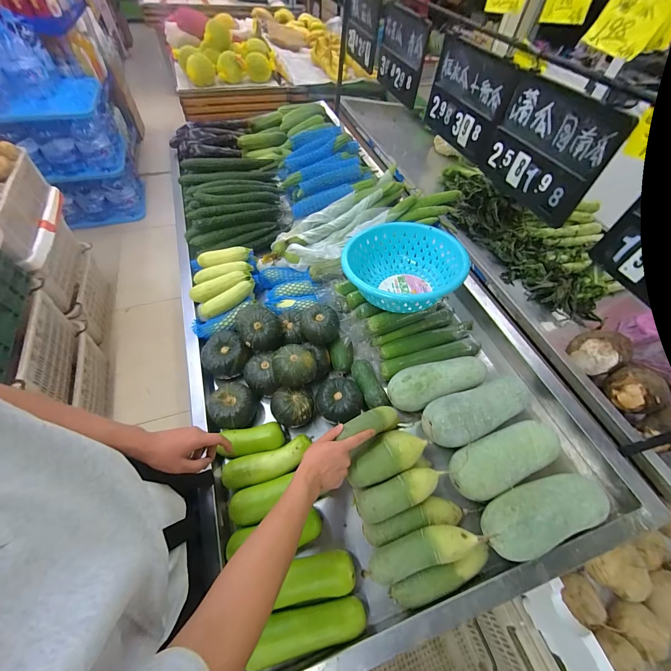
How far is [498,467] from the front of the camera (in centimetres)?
58.0

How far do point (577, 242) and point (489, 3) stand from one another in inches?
36.97

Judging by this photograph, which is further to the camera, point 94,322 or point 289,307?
point 94,322

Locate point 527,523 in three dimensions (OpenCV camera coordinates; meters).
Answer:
(0.333, 0.327, 0.520)

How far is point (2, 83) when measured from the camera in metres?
1.582

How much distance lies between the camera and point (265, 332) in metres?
0.770

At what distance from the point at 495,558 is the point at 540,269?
90.6 cm

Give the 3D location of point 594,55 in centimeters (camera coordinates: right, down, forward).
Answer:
(46.1, -49.8, 53.3)

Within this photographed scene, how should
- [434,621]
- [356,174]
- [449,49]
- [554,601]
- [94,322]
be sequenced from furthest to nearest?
[94,322] > [356,174] > [449,49] > [554,601] > [434,621]

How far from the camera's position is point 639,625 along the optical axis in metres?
0.634

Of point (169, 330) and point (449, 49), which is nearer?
point (449, 49)

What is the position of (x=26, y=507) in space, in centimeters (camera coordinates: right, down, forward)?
(-25.3, 14.0, 24.5)

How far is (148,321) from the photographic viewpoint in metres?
1.859

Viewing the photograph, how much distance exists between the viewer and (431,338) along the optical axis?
32.54 inches

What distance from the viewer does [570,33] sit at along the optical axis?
1.839 ft

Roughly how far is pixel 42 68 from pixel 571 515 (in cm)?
309.0

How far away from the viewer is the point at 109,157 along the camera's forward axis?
1.928 meters

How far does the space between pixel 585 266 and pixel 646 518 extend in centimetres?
89.5

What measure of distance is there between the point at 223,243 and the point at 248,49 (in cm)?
179.4

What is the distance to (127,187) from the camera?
7.240 ft

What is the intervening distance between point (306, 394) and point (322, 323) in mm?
182

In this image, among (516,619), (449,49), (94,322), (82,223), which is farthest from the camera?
(82,223)

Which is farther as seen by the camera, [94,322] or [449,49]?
[94,322]
